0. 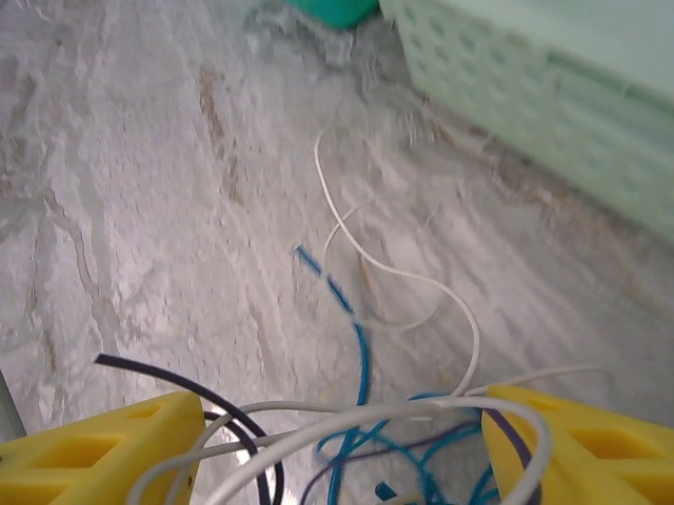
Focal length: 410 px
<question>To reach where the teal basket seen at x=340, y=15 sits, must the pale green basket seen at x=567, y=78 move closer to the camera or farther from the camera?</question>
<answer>Farther</answer>
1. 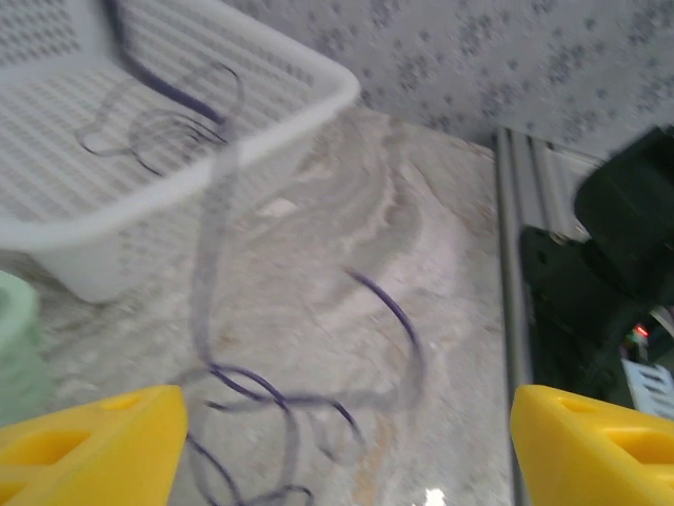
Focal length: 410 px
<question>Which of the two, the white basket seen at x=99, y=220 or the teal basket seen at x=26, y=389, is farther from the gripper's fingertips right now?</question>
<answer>The teal basket</answer>
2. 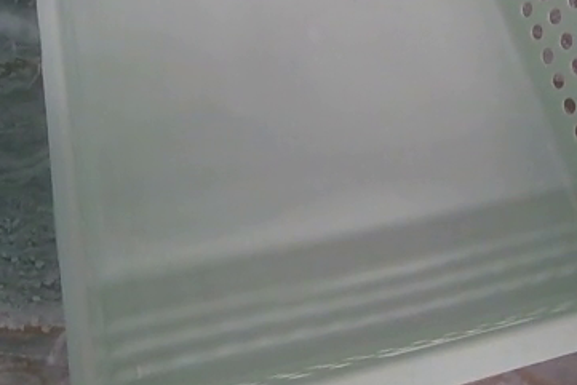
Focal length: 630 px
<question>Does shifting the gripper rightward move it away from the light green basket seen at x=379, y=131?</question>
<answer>No</answer>
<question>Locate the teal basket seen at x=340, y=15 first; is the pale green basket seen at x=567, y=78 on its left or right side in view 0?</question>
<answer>Right</answer>
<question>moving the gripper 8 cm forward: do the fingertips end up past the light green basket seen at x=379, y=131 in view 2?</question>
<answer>No</answer>
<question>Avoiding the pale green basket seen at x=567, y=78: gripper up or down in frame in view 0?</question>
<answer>Down</answer>
